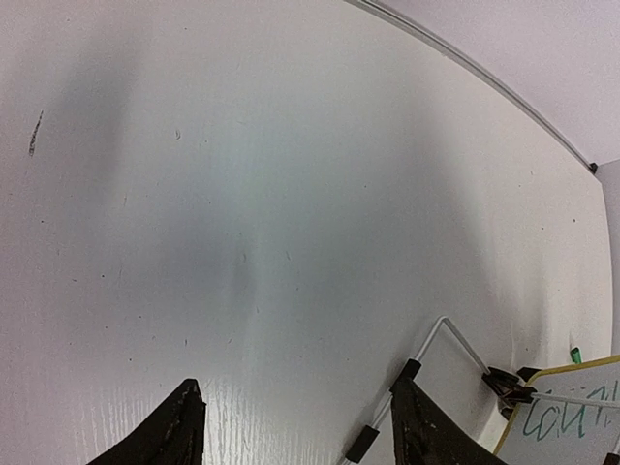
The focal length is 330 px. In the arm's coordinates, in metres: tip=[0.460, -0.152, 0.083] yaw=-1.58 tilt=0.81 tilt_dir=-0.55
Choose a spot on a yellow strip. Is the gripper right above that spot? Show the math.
Yellow strip: at (560, 370)
Spot straight below the gripper: (231, 354)
Offset right in the picture: about 0.268 m
Offset up in the picture: about -0.050 m
Picture right, in the arm's axes = (cos(yaw), sin(yaw)) = (cos(-1.58), sin(-1.58)) = (-0.009, -1.000)
Picture up, in the arm's axes = (-sin(yaw), cos(yaw)) = (1.000, -0.009)
Move = offset right * picture right + offset up * picture up = 0.268 * (-0.009, -1.000) + (-0.050) * (1.000, -0.009) = (-0.052, -0.268) m
New position = tip + move = (0.460, -0.152) + (-0.052, -0.268) = (0.408, -0.420) m
Length of the move = sqrt((-0.052)^2 + (-0.268)^2) = 0.273 m
Lined up (within 0.02 m)? 0.273 >= 0.02, so no
